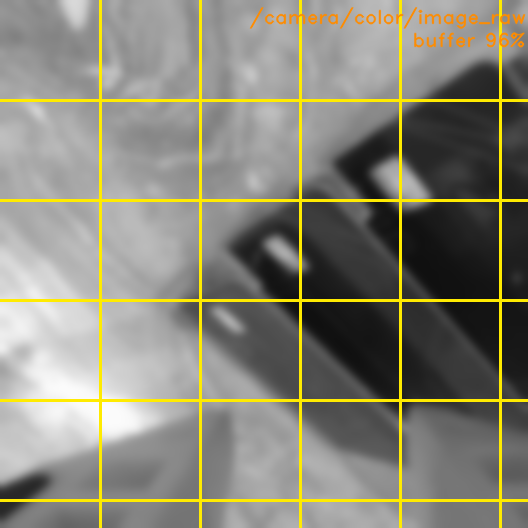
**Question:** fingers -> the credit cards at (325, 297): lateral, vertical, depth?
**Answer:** right: 0.1 cm, up: 2.2 cm, forward: 1.8 cm

